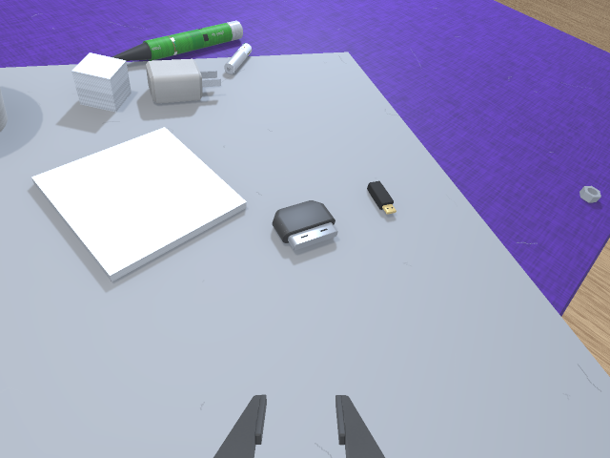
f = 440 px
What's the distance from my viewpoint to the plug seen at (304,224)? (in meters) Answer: 0.284 meters
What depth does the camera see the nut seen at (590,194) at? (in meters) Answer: 0.359 meters
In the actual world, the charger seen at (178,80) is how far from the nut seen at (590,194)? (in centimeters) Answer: 34.3 centimeters
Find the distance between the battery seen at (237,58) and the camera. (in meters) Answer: 0.408 meters
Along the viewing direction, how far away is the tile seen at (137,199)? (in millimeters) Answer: 283 millimeters
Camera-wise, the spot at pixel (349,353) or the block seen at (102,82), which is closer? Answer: the spot at pixel (349,353)
